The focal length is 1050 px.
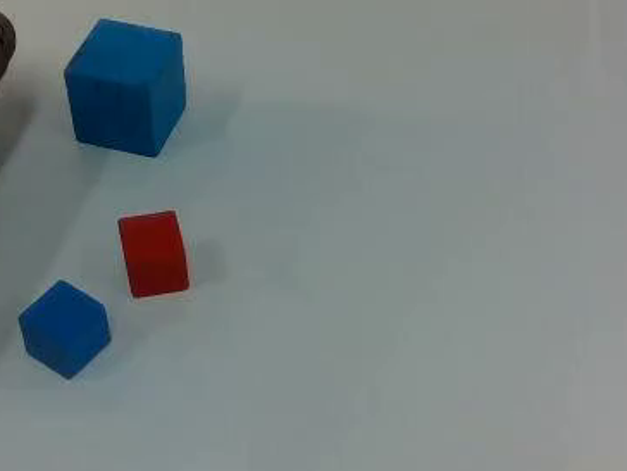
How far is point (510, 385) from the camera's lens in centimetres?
48.4

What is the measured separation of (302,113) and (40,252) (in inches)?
7.01

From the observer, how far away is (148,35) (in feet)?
1.94

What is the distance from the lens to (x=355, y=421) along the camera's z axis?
18.41 inches

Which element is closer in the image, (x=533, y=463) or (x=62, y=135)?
(x=533, y=463)

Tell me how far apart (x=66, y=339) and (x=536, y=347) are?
0.717ft

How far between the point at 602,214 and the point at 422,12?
8.00 inches

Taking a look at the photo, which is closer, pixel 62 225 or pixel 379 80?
pixel 62 225

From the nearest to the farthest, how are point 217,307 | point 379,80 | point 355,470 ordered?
1. point 355,470
2. point 217,307
3. point 379,80

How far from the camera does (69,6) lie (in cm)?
70.2

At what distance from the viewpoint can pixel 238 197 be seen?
572 mm

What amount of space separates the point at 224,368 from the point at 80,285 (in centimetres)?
9.3

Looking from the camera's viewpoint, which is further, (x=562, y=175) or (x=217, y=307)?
(x=562, y=175)

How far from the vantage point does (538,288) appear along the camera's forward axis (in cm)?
52.7

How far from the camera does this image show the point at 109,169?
1.927ft

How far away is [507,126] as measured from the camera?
616 millimetres

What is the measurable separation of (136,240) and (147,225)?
0.01 metres

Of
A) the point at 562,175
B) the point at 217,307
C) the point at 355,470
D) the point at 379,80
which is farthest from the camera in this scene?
the point at 379,80

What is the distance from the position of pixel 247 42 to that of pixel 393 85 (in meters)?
0.10

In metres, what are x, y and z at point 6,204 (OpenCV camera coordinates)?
(-0.168, -0.017, 0.566)

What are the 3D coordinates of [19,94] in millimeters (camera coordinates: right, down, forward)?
(-178, -86, 636)

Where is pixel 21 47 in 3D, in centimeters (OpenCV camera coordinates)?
(-18.6, -11.9, 66.9)

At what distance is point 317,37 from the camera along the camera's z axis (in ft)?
2.23
